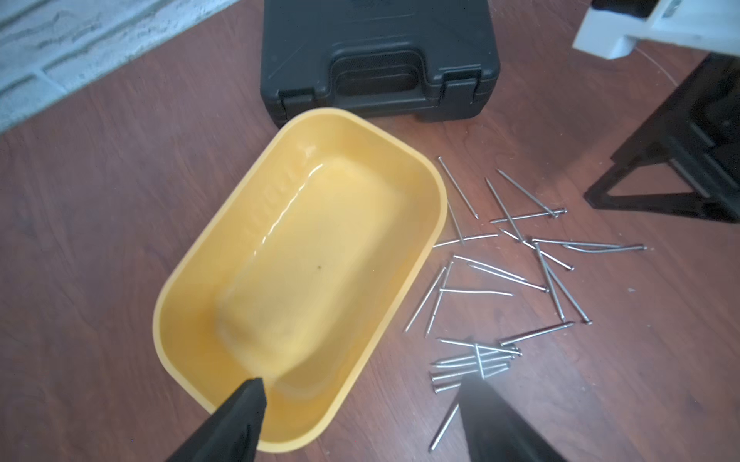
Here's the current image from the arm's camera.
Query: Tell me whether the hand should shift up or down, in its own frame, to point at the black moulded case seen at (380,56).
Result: In the end effector's frame, the vertical direction toward the black moulded case seen at (380,56) is up.
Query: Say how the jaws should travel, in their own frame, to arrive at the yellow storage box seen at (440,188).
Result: It's 0.062 m to the right, 0.027 m up and 0.142 m forward.
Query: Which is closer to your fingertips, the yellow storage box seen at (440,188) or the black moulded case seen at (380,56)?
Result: It's the yellow storage box.
